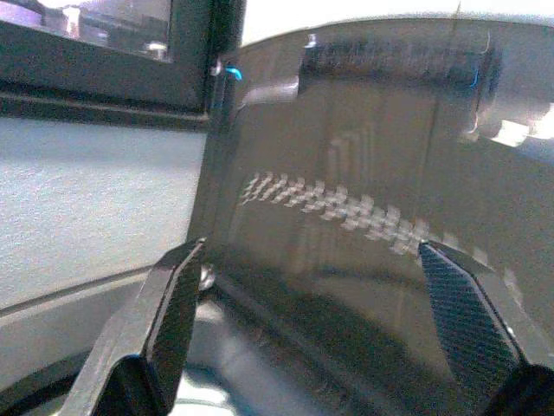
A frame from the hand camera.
If you measured from the camera, would the raised lid @ <363, 173> or the pale wall @ <86, 198> be closer? Answer: The raised lid
Which is the far one, the point at <22, 252> or the point at <372, 115>? Answer: The point at <22, 252>
What's the z-distance of the point at <63, 209> from the camera? Answer: 19.5 inches
From the camera, how far is the point at <311, 365>? Answer: 11.2 inches
Determine whether the point at <446, 29> is positioned farther from the camera than the point at <244, 159>. (Y/N) Answer: N
Please give distance of the pale wall @ <86, 198> from the raised lid @ <363, 173>. Answer: 16.8 inches
Straight-line distance, the point at <244, 159> to the point at <323, 282>? Answer: 5.8 inches
